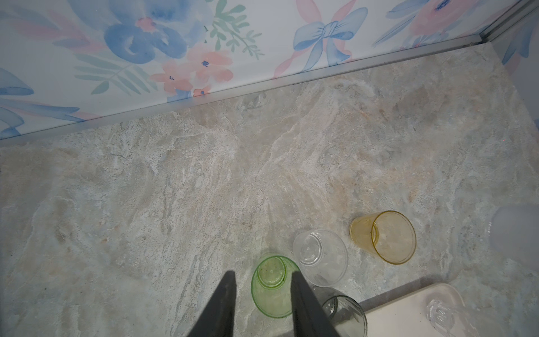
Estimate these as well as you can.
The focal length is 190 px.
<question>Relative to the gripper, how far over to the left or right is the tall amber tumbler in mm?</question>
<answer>Right: 221 mm</answer>
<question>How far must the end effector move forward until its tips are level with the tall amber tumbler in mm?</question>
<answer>206 mm</answer>
